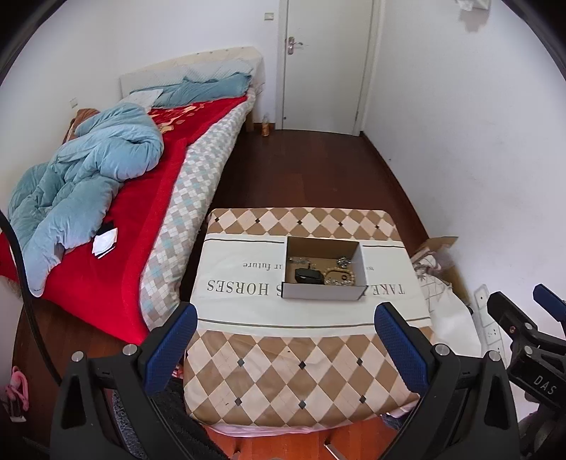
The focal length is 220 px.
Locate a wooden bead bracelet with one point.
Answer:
[339,275]

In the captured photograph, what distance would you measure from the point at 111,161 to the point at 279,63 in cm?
180.0

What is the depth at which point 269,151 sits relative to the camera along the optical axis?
180.3 centimetres

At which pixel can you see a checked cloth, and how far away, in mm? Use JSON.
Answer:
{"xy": [301, 368], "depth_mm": 370}

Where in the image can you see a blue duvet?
(81,180)

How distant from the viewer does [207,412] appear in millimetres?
297

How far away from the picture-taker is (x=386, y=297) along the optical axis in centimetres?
47.3

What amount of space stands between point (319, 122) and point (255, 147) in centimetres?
80.2

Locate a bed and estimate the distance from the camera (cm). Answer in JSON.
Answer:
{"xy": [142, 198], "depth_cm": 59.3}

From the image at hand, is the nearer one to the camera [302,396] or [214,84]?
[302,396]

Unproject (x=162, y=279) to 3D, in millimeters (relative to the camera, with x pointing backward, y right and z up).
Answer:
(-472, -303, -98)

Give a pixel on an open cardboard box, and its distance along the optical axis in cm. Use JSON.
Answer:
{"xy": [324, 294], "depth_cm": 44.4}

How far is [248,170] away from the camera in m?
1.583

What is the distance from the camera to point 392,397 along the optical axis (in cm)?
31.9

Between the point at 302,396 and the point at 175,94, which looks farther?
the point at 175,94

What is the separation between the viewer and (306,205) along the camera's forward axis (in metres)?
1.349

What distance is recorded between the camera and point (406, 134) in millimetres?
1271

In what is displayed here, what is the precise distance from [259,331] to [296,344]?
80 mm

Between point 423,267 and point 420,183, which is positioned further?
point 420,183

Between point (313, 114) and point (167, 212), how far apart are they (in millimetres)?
1985

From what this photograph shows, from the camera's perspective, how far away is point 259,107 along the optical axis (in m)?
1.927

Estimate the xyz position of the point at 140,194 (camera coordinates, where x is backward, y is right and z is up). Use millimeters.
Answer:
(-608, -487, 155)
